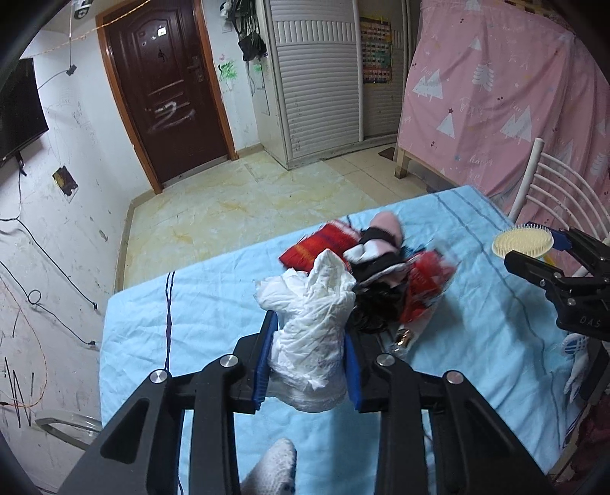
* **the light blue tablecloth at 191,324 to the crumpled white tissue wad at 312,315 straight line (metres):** 0.16
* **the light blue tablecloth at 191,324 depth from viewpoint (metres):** 0.21
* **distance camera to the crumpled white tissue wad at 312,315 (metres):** 0.10
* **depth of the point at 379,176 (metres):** 1.69
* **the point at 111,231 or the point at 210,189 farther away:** point at 210,189
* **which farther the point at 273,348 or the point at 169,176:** point at 169,176
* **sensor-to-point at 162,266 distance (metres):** 1.31
